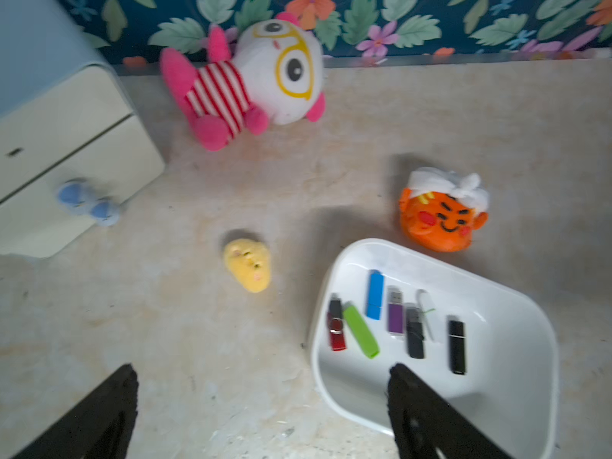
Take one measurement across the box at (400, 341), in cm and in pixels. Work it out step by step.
Physical size ≈ 24.5 cm
Edge pixels: (315, 312), (557, 396)
Size in pixels = √((557 − 315)² + (396 − 312)²) = 256 px
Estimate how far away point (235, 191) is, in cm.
33.6
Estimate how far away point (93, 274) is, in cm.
29.8
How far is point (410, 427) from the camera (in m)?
0.08
